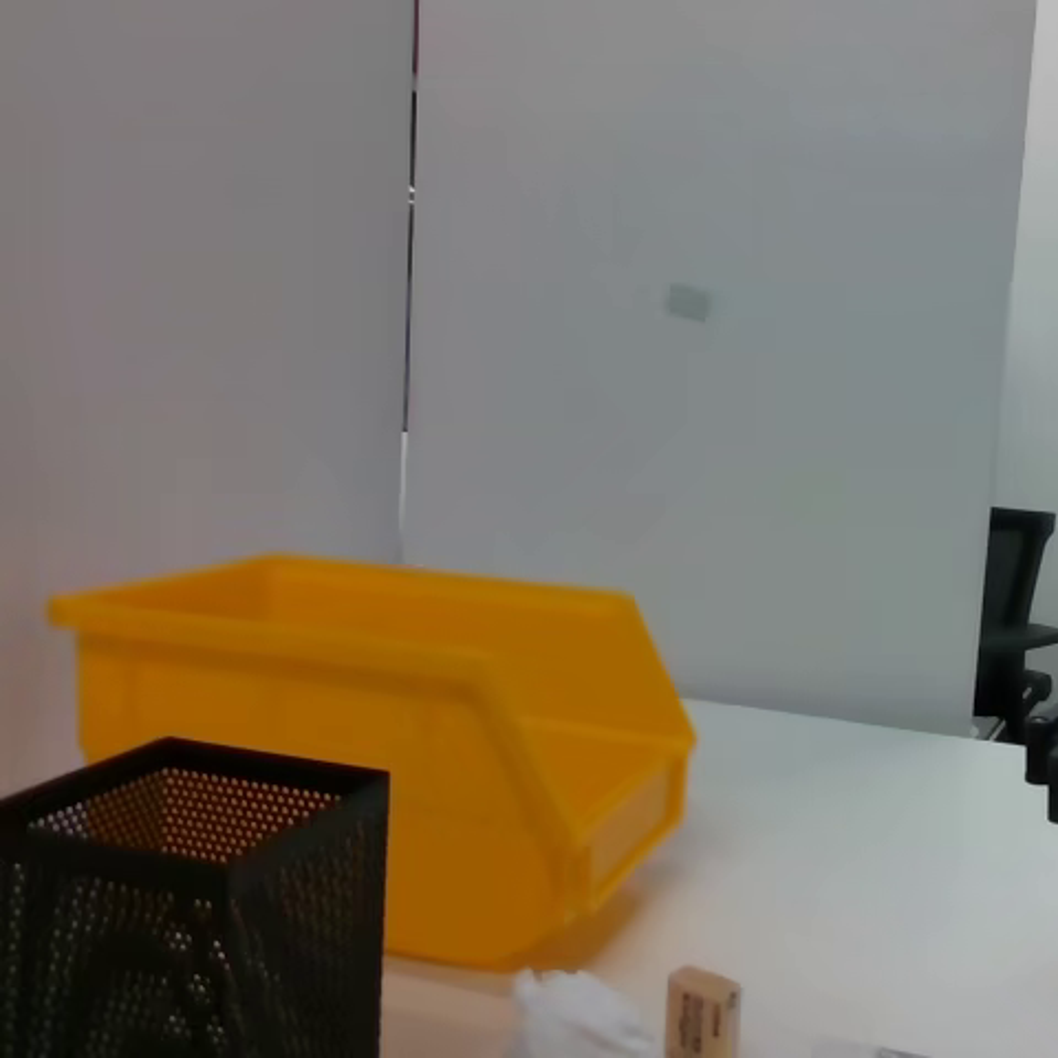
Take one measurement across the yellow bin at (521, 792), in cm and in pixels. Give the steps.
Real size ≈ 23.6 cm
Edges: (79, 723), (681, 796)
Apparent size = √((681 − 79)² + (796 − 723)²) = 606 px
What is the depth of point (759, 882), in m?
0.59
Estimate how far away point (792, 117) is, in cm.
84.7
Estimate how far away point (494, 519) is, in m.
0.93
